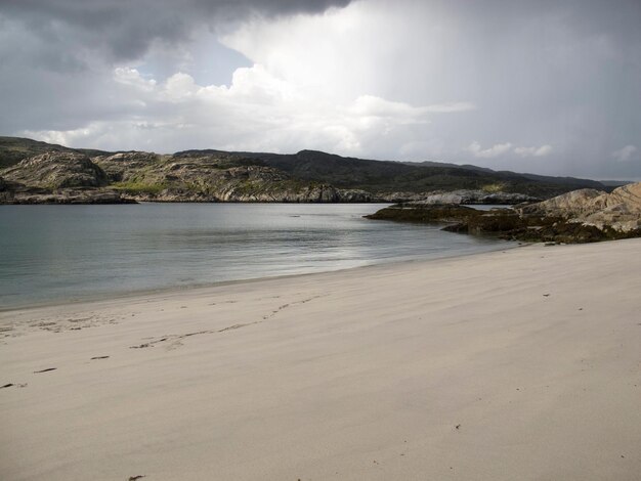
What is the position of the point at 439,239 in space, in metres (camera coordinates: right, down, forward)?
(10.08, -0.04, 38.38)

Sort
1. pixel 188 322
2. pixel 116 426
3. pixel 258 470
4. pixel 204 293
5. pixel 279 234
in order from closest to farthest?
pixel 258 470
pixel 116 426
pixel 188 322
pixel 204 293
pixel 279 234

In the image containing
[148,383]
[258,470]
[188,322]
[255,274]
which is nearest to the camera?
[258,470]

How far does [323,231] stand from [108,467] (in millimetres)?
47904

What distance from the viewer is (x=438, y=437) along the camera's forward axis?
349 centimetres

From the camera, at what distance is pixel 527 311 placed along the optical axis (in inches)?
300

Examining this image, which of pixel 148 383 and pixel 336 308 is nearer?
pixel 148 383

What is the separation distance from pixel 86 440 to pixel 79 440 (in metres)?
0.06

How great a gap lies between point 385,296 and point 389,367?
5.51 meters

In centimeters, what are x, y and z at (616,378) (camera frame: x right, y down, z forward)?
(291, 135, 446)

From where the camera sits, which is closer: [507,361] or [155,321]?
[507,361]

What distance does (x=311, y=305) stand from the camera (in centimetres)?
1006

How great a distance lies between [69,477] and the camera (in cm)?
318

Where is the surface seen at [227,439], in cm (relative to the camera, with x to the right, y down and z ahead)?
(-73, 158, 360)

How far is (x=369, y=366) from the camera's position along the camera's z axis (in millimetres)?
5172

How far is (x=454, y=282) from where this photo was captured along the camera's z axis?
12062mm

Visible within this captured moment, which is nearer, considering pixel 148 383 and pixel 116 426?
pixel 116 426

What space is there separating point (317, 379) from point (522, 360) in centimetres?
232

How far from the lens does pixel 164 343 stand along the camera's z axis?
23.2ft

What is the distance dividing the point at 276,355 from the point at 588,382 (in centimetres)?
349

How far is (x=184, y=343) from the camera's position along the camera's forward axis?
275 inches

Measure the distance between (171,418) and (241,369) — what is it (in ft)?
4.41

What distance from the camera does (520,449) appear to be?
10.8ft
